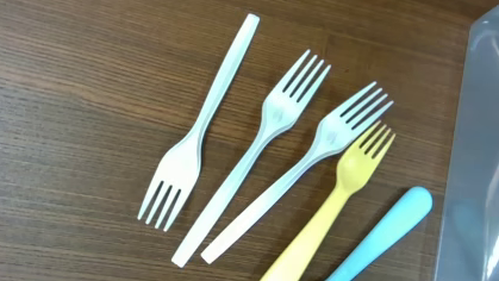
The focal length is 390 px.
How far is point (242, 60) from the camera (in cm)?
27.7
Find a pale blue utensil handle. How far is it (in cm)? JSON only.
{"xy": [410, 210], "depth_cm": 27.6}
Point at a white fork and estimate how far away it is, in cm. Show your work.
Pixel: (286, 102)
Endpoints: (177, 265), (316, 57)
Apparent size = √((316 − 177)² + (265 − 57)²) = 250 px
Actual size ≈ 17.8 cm
Distance = focal length × actual size ÷ apparent size = 390 × 17.8 ÷ 250 = 27.8 cm
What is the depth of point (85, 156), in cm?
24.9
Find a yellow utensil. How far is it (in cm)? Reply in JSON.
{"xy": [362, 156], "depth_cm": 27.8}
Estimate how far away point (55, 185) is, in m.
0.243
